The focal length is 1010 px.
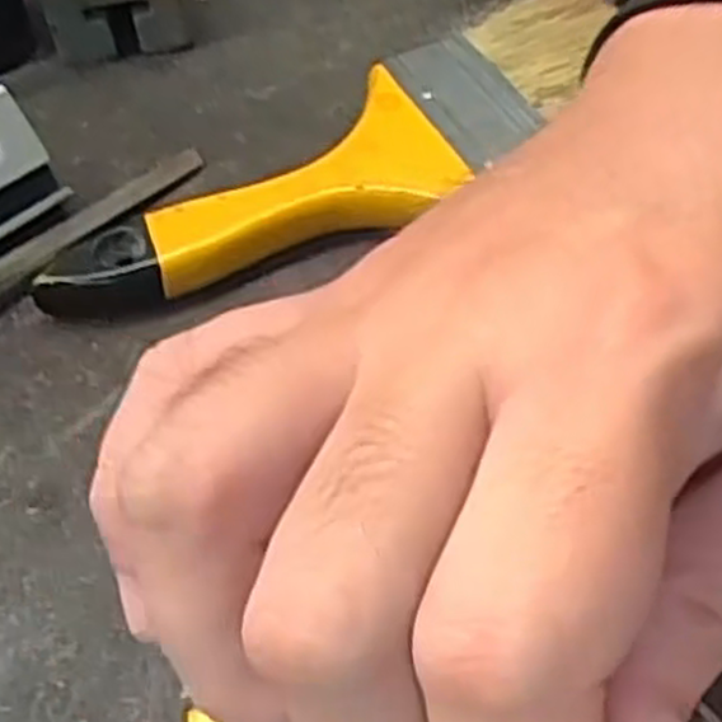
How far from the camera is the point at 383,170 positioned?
33.2 centimetres

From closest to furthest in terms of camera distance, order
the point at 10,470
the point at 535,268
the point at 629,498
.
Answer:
the point at 629,498 → the point at 535,268 → the point at 10,470

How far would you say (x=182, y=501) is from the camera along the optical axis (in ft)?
0.447

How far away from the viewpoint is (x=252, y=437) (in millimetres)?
140

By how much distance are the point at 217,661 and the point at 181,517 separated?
0.070 ft

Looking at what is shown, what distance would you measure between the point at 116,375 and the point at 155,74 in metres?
0.147

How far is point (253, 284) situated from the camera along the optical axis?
33.2cm

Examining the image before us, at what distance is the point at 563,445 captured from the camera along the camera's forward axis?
121 millimetres

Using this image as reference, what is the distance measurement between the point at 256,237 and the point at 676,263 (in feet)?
0.668

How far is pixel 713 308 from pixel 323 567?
2.49 inches

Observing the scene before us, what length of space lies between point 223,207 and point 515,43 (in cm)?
12.6

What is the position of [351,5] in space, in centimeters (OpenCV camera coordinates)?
(-0.2, -14.4, 43.0)

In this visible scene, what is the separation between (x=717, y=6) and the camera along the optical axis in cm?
20.3

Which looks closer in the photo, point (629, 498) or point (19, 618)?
point (629, 498)

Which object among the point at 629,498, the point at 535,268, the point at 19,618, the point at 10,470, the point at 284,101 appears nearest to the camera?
the point at 629,498

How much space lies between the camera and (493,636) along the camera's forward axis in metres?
0.111

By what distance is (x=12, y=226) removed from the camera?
1.103ft

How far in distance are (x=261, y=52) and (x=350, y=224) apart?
0.358ft

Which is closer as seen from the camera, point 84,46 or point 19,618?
point 19,618

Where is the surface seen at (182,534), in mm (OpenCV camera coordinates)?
(-24, 23, 136)

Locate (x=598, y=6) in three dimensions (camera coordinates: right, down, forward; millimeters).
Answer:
(88, -129, 376)

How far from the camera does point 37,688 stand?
0.249 metres
